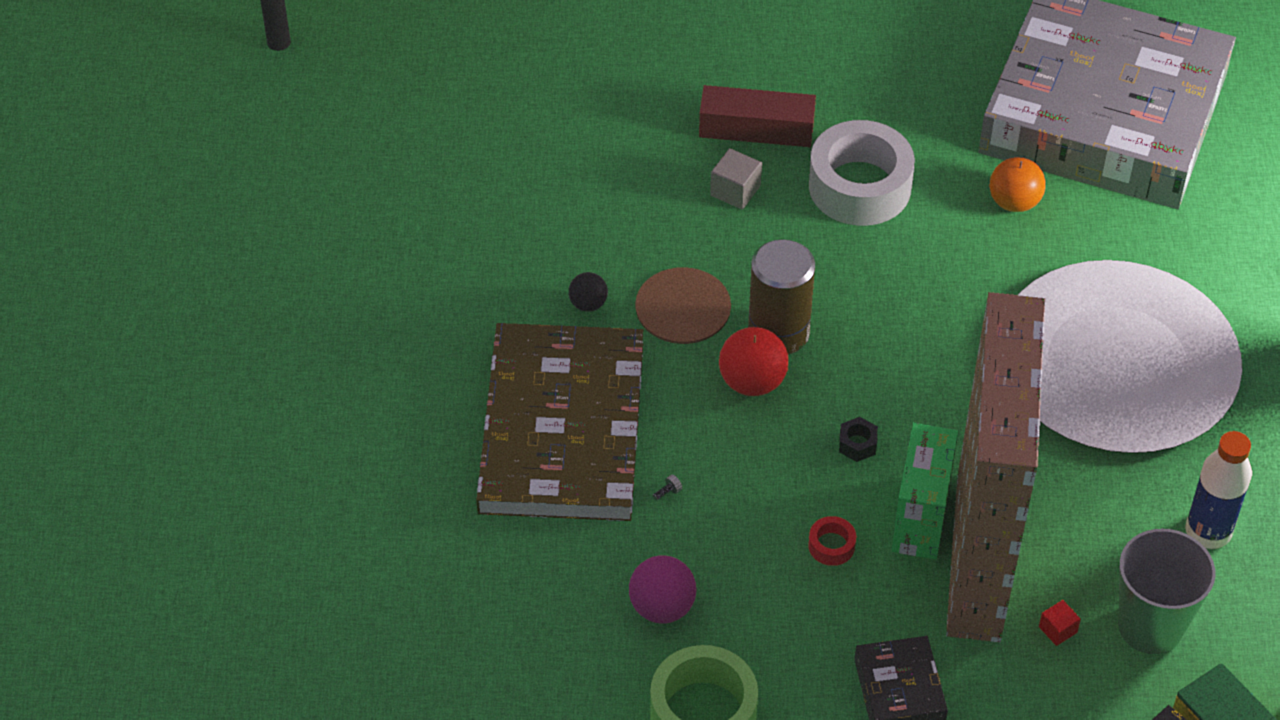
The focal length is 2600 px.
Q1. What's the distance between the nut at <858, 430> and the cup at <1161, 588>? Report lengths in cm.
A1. 35 cm

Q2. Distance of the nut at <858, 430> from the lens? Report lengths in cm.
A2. 271 cm

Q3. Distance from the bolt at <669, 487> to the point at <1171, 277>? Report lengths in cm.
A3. 61 cm

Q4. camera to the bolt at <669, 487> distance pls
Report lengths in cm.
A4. 266 cm

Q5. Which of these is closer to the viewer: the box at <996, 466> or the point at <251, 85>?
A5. the box at <996, 466>

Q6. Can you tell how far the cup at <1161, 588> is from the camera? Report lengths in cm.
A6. 258 cm

